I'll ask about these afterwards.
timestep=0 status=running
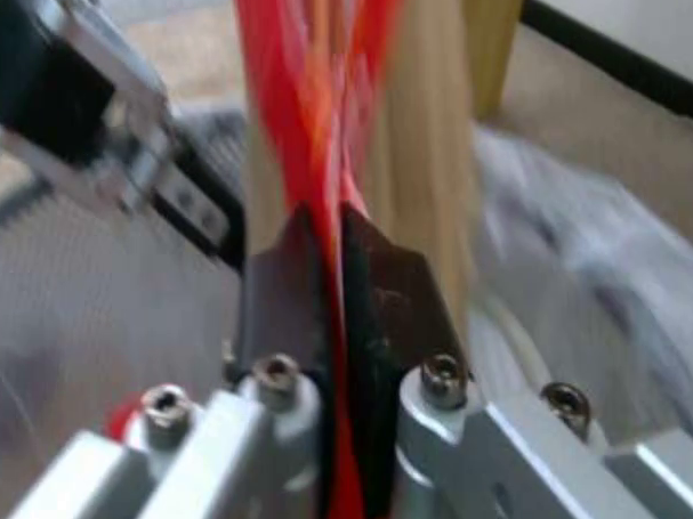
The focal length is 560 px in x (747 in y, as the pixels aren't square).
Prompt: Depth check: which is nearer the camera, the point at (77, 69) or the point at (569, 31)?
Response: The point at (77, 69) is in front.

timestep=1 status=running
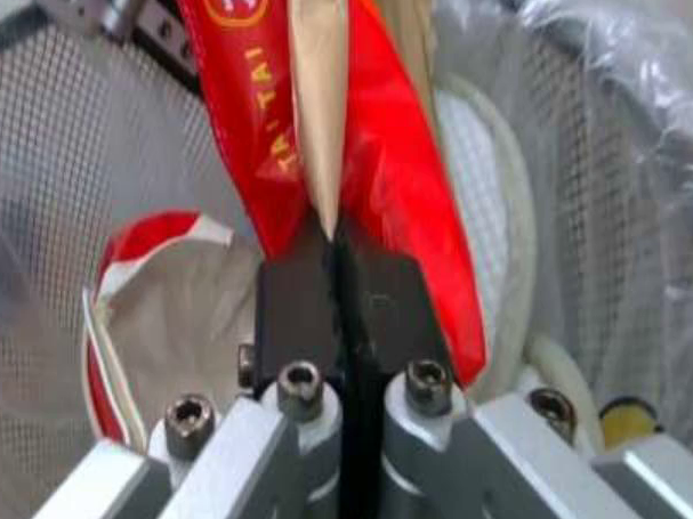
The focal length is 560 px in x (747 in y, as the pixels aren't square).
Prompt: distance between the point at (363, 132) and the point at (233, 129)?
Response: About 3.3 cm apart.

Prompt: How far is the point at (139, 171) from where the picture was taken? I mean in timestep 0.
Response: It's 18.9 cm away.

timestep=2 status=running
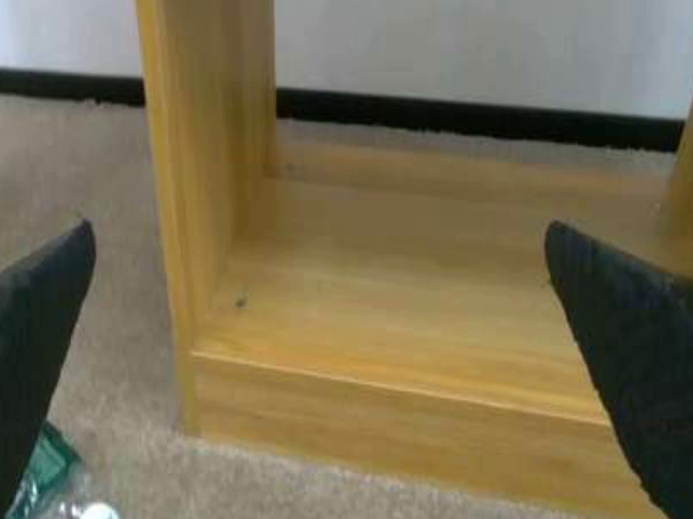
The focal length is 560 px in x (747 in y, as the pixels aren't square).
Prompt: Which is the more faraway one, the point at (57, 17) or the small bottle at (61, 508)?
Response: The point at (57, 17) is the farther one.

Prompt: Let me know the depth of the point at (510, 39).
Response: 106.7 cm.

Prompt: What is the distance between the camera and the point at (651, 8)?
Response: 101.7 cm.

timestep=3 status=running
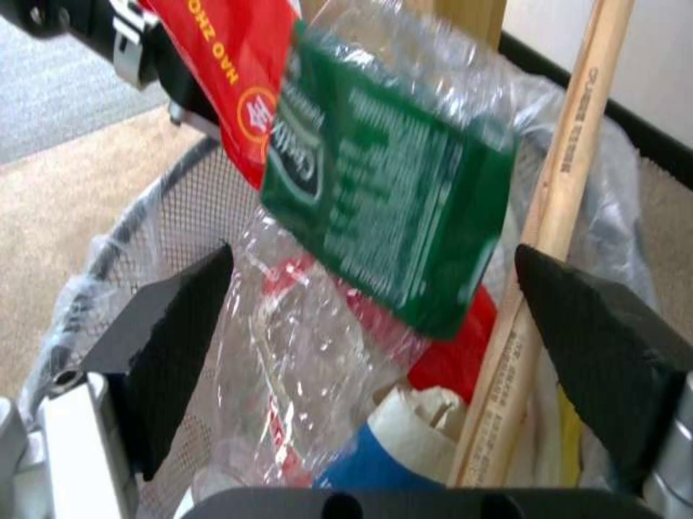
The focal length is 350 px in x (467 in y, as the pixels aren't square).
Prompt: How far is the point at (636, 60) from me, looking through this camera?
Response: Estimated at 78.9 cm.

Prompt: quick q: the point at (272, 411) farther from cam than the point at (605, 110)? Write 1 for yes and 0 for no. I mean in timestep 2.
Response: 0

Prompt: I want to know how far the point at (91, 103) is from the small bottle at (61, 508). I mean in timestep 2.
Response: About 87.8 cm apart.

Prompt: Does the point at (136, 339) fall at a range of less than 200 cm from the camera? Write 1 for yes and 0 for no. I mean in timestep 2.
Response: 1

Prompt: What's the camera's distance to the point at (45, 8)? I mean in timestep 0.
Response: The depth is 15.5 cm.

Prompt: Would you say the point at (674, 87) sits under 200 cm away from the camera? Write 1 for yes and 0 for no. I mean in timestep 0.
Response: 1

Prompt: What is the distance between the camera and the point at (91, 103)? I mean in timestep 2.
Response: 126.7 cm from the camera.

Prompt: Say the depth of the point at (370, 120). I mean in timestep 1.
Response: Maybe 14.4 cm.

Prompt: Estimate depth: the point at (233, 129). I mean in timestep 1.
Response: That's 13.9 cm.

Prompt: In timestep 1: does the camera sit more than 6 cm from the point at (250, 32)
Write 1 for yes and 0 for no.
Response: 1

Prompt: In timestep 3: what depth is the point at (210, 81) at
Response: I'd say 14.9 cm.

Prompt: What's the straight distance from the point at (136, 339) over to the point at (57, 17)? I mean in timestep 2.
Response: About 72.6 cm.

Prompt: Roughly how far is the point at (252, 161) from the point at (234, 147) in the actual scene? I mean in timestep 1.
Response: They're about 0.5 cm apart.

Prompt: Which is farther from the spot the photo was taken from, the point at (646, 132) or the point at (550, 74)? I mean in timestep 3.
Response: Probably the point at (550, 74).

